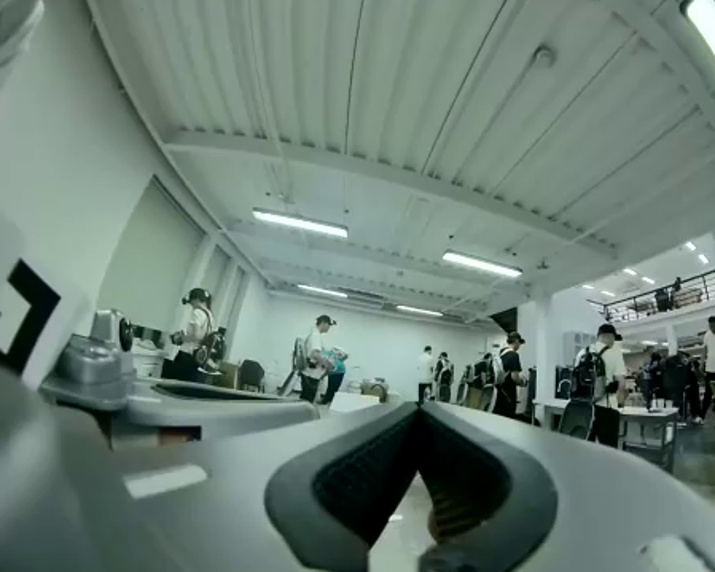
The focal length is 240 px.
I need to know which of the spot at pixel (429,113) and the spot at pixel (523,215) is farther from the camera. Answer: spot at pixel (523,215)
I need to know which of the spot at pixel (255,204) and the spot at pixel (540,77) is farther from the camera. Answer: spot at pixel (255,204)
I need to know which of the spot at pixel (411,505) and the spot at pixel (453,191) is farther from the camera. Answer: spot at pixel (453,191)
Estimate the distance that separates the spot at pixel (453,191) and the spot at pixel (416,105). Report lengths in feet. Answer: 2.8
